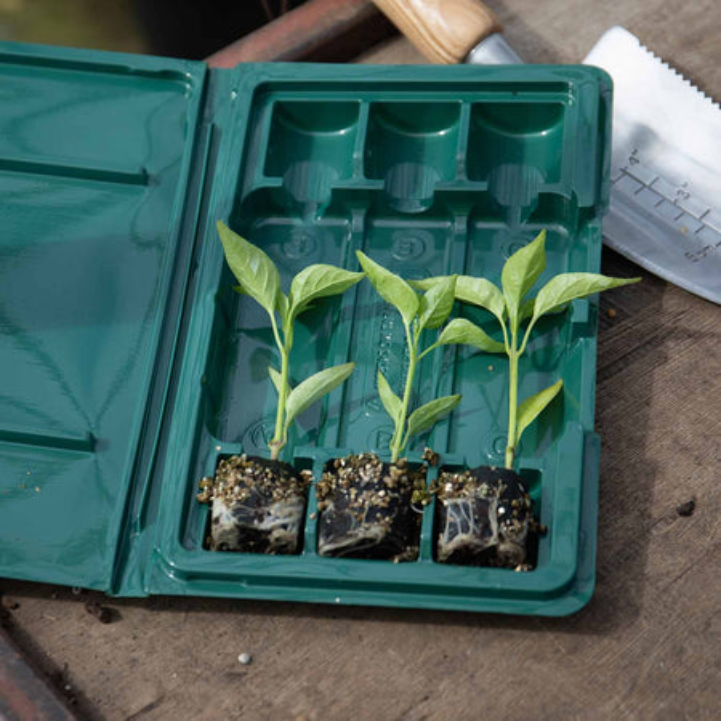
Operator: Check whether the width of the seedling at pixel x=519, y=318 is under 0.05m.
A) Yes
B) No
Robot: B
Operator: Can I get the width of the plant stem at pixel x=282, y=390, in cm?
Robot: 0.3cm.
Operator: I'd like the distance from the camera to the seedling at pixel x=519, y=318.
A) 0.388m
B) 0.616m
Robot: B
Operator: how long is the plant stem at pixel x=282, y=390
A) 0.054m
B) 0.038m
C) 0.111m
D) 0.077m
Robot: A
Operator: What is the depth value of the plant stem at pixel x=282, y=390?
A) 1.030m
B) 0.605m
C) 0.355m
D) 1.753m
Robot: B
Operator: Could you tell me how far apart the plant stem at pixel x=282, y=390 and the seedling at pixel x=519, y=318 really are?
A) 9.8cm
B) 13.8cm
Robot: A
